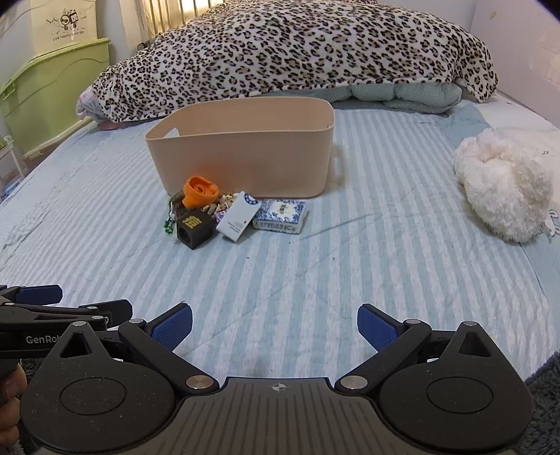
How much distance separates the camera from the beige plastic bin at column 241, row 147? [centimeters]
=> Close to 32.5 cm.
How much distance separates the camera from the point at column 100, row 252? [centimeters]
=> Close to 33.4 cm.
How much distance separates the camera from the yellow character at column 195, row 229? [centimeters]
=> Close to 31.3 cm.
How much distance separates the camera from the white box at column 239, row 216? [centimeters]
=> Close to 32.1 cm.
How much distance separates the camera from the leopard-print blanket at column 298, row 52? [centimeters]
=> Close to 58.0 cm.
How much distance separates the camera from the point at column 364, row 390? [centimeters]
=> Close to 5.5 cm.
